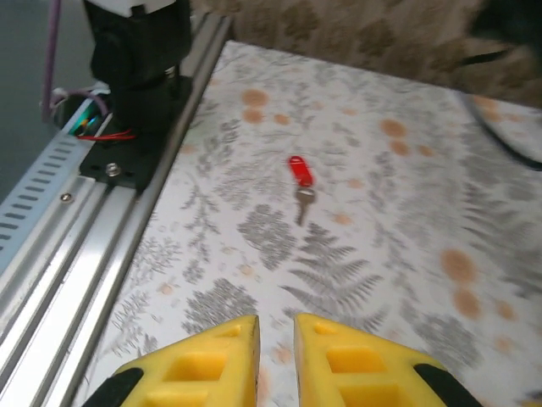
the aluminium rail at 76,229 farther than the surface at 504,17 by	13.7 centimetres
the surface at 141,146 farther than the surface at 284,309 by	7.3 centimetres
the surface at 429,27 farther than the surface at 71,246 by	28.1 centimetres
